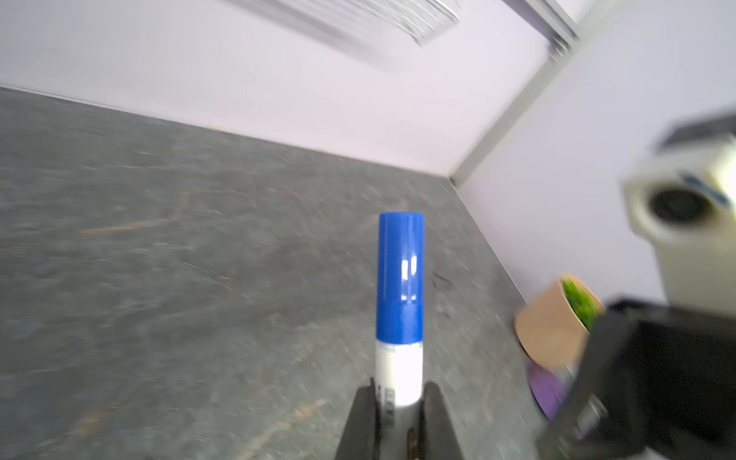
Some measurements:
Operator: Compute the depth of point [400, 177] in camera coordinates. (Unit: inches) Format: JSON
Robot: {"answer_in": 27.1}
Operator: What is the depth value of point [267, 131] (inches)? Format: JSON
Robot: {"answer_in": 21.1}
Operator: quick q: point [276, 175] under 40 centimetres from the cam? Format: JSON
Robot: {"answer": false}
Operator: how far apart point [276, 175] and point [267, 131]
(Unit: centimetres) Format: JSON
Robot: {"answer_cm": 9.0}
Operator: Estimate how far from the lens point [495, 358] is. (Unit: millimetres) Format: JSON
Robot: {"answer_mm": 484}
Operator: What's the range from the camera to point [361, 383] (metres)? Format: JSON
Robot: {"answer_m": 0.354}
